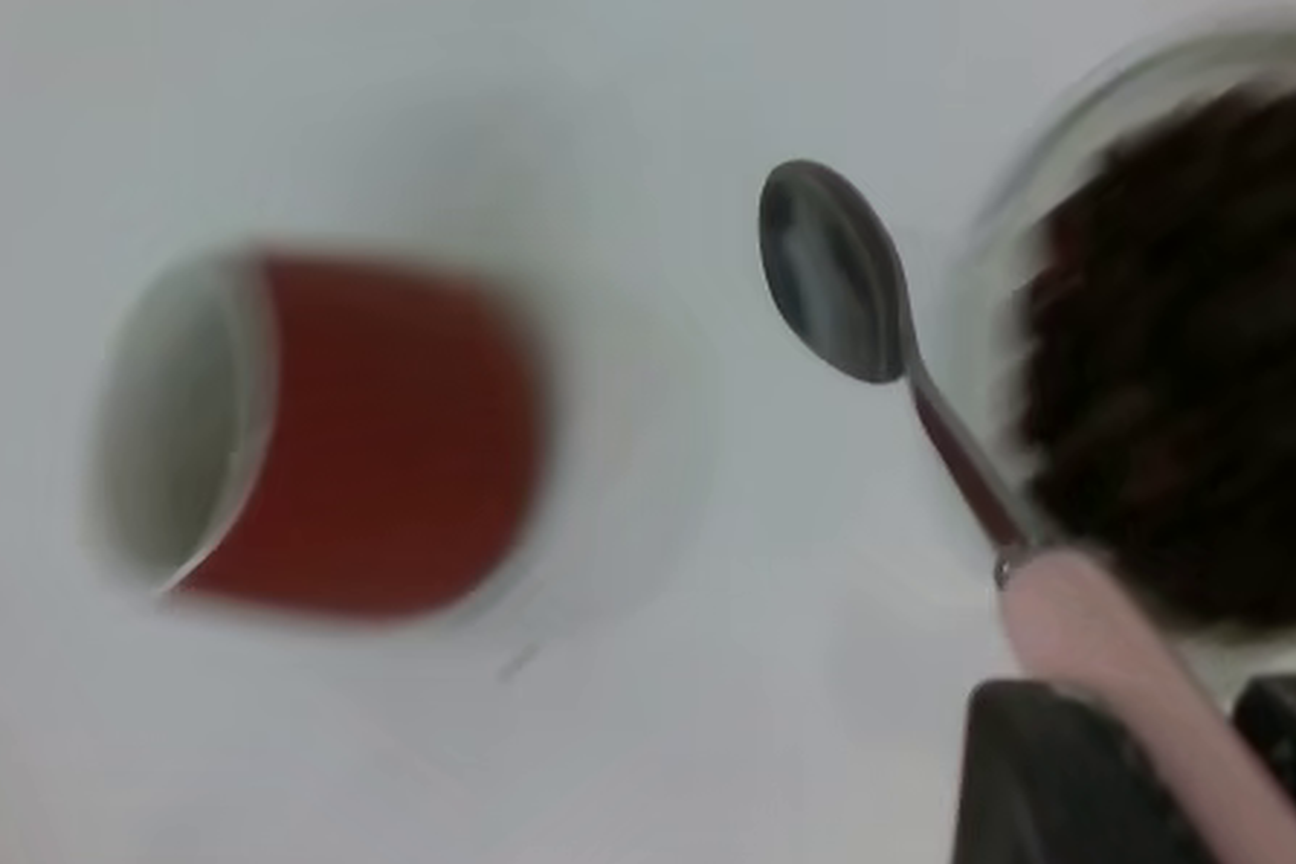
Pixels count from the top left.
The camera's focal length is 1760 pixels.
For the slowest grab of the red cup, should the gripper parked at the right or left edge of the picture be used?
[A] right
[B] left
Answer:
[A]
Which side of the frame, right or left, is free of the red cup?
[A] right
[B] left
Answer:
[A]
